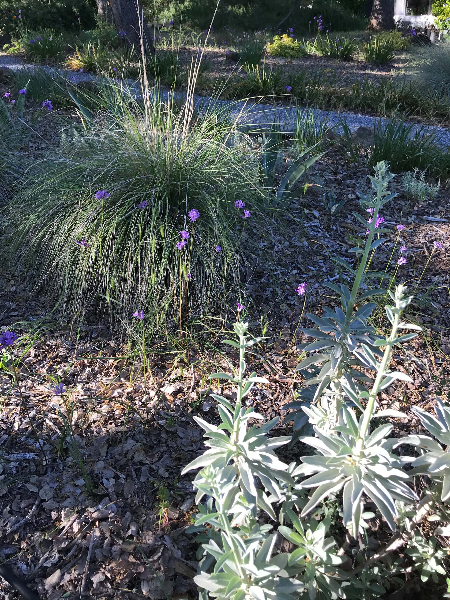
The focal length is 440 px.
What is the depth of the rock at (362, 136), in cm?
433.6
